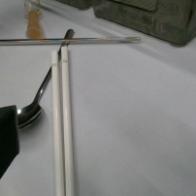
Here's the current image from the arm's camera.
distance from camera to the white chopsticks at pixel (68, 126)?
a) 175mm
b) 98mm

a

depth of the spot at pixel (140, 45)
a) 127mm
b) 243mm

b

For the spot at pixel (16, 115) and the spot at pixel (50, 157), which is farther from the camera?
a) the spot at pixel (16, 115)
b) the spot at pixel (50, 157)

b

Is the spot at pixel (193, 61) in front of the spot at pixel (24, 116), as seen from the camera?
a) No
b) Yes

a

